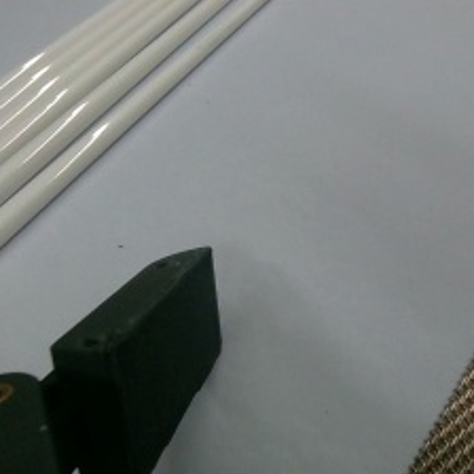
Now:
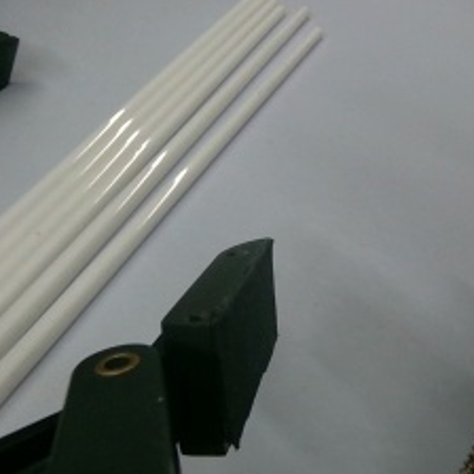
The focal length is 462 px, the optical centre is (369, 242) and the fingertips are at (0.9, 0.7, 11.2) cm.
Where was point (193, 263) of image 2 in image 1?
[108, 233]
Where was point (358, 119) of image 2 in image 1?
[309, 84]
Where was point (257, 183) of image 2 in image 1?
[191, 144]
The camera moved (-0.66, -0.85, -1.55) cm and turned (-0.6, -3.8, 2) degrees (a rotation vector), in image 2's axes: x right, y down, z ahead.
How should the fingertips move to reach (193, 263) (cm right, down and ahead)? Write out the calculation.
Same point in image 1: (108, 233)
Lens distortion: small
With the camera's turn undone = (108, 233) rotated by (0.6, 3.8, -2) degrees = (147, 237)
Shift in x = 147 - 193 = -46 px
Pixels from centre = 147 - 369 = -222 px
Depth = (focal length × move right - pixels from centre × move ahead) / shift = (462 × (-0.66) - (-222) × (-1.55)) / (-46) = (-304.92 - 344.1) / (-46) = -649.02 / (-46) = 14.1 cm
Right of the camera = (x - centre x) × depth / focal length = (193 - 369) × 14.1 / 462 = -5.4 cm
Down from the camera = (y - centre y) × depth / focal length = (263 - 242) × 14.1 / 462 = 0.6 cm
Offset = (right, down, depth) - fingertips = (-5.4, 0.6, 14.1) - (0.9, 0.7, 11.2) = (-6.3, -0.1, 2.9) cm
Would the fingertips close on that exact spot? no
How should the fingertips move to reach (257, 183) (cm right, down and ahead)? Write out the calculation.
Same point in image 1: (191, 144)
Lens distortion: small
With the camera's turn undone = (191, 144) rotated by (0.6, 3.8, -2) degrees = (222, 147)
Shift in y = 147 - 183 = -36 px
Pixels from centre = 147 - 242 = -95 px
Depth = (focal length × move down - pixels from centre × move ahead) / shift = (462 × (-0.85) - (-95) × (-1.55)) / (-36) = (-392.7 - 147.25) / (-36) = -539.95 / (-36) = 15.0 cm
Right of the camera = (x - centre x) × depth / focal length = (257 - 369) × 15.0 / 462 = -3.6 cm
Down from the camera = (y - centre y) × depth / focal length = (183 - 242) × 15.0 / 462 = -1.9 cm
Offset = (right, down, depth) - fingertips = (-3.6, -1.9, 15.0) - (0.9, 0.7, 11.2) = (-4.5, -2.6, 3.8) cm
Would the fingertips close on that exact spot? no
